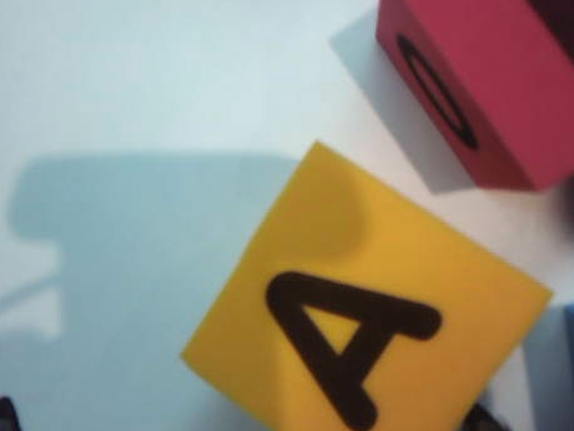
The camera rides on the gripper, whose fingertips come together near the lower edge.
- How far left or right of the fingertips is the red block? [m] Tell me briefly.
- About 0.050 metres right.
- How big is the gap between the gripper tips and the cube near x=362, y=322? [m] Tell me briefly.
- 0.027 metres, roughly.
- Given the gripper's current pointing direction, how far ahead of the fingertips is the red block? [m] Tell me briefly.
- 0.037 metres forward.
